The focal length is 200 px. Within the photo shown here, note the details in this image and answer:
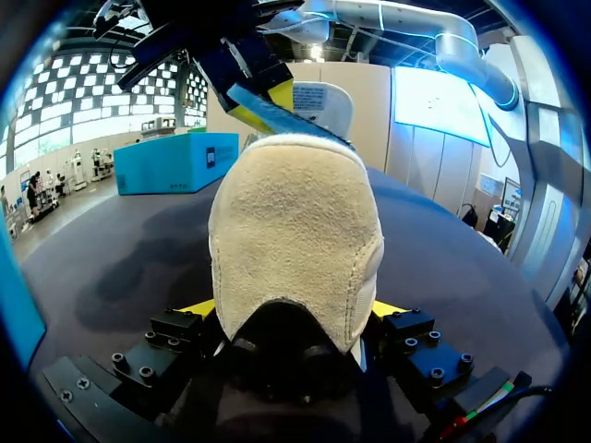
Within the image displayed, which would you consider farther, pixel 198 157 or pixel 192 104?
pixel 192 104

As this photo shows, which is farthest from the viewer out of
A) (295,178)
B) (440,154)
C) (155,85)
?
(155,85)

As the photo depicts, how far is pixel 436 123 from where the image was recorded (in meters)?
1.29

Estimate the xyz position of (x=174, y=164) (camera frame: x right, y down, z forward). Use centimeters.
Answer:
(-27.5, -14.1, 37.2)

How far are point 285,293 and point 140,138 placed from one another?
186.27 inches

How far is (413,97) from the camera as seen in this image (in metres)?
1.36

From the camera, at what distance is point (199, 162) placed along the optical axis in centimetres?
40.9

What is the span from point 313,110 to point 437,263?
0.23 meters

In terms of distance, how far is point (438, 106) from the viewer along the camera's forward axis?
3.952 ft

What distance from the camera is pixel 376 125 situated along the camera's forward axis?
1.81 m

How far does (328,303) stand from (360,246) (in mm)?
25

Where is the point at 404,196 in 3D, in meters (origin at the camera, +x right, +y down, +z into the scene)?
(0.310, -0.084, 0.480)

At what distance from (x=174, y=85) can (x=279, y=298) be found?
6512mm

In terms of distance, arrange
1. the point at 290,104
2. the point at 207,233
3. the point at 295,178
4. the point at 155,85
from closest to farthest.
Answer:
1. the point at 295,178
2. the point at 290,104
3. the point at 207,233
4. the point at 155,85

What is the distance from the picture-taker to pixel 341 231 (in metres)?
0.07

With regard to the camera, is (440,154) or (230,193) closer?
(230,193)

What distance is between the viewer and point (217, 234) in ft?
0.25

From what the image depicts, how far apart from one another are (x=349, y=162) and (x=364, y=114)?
7.369ft

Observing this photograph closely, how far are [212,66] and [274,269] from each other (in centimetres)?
11.8

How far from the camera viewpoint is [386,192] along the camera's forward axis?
492 mm

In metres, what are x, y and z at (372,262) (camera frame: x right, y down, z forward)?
(0.032, 0.015, 0.075)

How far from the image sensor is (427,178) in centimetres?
197.6

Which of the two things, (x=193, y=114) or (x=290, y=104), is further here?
(x=193, y=114)
